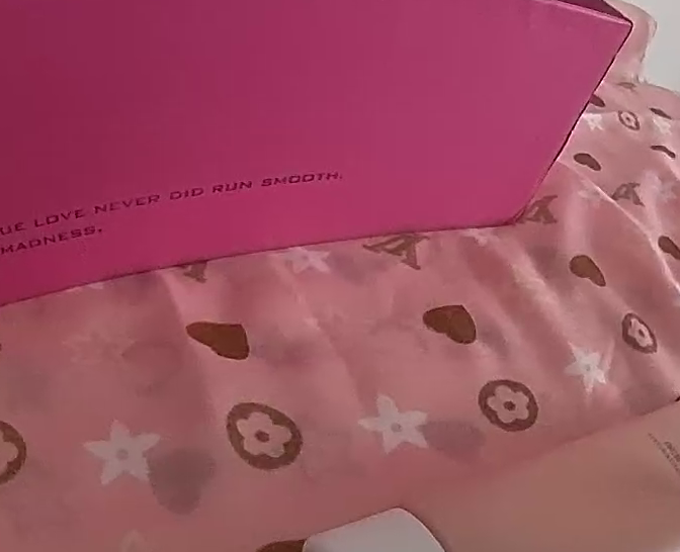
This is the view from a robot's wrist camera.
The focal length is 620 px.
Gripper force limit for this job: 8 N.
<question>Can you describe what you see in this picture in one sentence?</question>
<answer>A bright pink box with dark lettering stands on a pink cloth patterned with brown hearts, ringed flowers and white star-like flowers, with a pale pink item and a white object at the lower right.</answer>
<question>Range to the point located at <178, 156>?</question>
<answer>18 centimeters</answer>
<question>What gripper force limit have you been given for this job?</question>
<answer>8 N</answer>
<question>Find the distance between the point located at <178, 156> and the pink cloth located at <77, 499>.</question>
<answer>10 centimeters</answer>
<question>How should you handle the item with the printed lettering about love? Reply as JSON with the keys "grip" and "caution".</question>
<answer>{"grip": "hold gently by opposite sides", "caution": "avoid crushing the panels or scuffing the printed face"}</answer>
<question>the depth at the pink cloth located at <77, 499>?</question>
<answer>14 centimeters</answer>
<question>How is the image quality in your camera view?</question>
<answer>Somewhat soft and grainy, but readable</answer>
